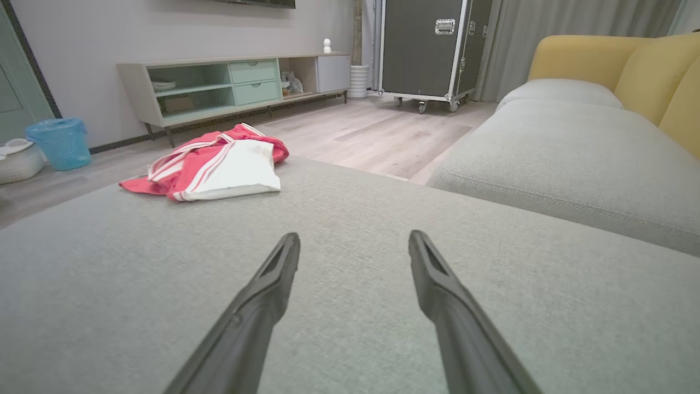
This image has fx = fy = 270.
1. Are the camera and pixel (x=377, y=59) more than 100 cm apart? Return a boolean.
True
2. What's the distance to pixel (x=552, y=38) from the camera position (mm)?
2064
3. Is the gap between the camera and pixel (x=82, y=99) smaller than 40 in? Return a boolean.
False
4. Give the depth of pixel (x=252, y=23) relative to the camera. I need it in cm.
224.6
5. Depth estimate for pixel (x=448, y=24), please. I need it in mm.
2118
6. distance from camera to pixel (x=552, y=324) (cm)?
19.0
